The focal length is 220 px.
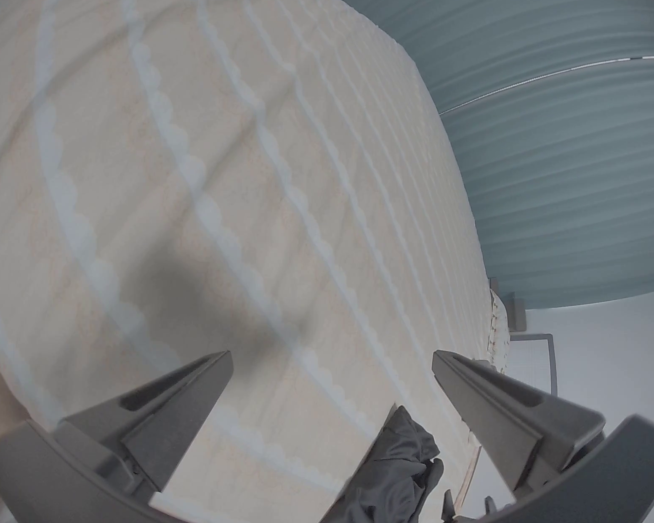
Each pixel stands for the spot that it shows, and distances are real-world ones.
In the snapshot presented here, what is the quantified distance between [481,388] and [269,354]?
138 mm

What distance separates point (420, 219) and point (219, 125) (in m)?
0.374

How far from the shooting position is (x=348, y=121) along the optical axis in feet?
0.869

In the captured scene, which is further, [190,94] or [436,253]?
[436,253]

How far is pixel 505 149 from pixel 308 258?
1544 millimetres

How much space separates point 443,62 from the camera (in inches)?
35.73

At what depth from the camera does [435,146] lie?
0.645m

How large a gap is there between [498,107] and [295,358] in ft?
5.262

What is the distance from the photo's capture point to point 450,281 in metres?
0.511

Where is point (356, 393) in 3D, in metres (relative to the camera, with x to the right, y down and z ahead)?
(0.032, 0.144, 0.217)

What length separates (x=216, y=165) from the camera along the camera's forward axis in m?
0.137

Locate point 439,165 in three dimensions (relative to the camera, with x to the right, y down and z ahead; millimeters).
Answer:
(373, -312, 630)

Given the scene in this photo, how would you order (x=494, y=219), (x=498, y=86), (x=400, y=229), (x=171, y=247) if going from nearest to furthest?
(x=171, y=247) → (x=400, y=229) → (x=498, y=86) → (x=494, y=219)

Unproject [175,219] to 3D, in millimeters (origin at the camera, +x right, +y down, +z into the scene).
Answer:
(-93, -25, 117)

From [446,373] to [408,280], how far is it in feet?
0.858

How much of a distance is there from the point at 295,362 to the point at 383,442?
0.610 feet

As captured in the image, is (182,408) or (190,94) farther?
(190,94)

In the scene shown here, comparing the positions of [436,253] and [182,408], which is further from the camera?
[436,253]

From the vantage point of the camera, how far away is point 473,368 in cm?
6.6

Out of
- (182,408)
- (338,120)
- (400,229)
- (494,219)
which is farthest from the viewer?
(494,219)

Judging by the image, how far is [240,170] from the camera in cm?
15.1

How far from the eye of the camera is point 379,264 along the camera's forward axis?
10.76 inches

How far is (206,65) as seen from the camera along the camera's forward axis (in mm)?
127
